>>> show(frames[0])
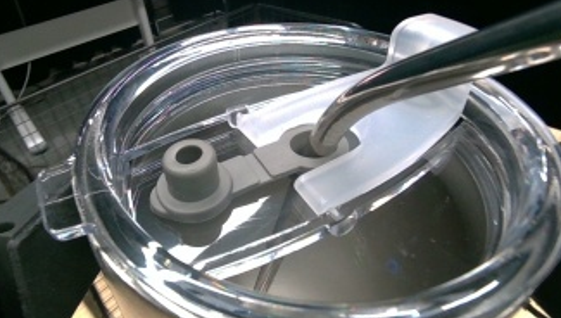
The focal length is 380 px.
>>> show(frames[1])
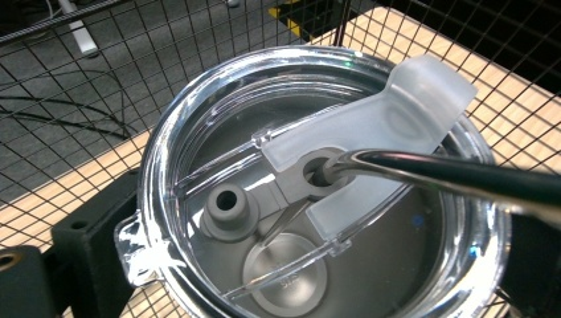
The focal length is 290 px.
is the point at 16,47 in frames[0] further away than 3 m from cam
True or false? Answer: False
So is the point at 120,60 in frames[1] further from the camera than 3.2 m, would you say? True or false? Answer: False
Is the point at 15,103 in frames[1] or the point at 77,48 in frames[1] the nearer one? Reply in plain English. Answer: the point at 15,103 in frames[1]
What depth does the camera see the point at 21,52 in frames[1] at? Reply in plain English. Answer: The point at 21,52 in frames[1] sits about 1.32 m away.
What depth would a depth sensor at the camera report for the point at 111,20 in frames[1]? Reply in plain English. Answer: Estimated at 1.50 m.
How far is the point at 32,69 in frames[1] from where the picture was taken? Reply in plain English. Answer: Approximately 1.27 m.
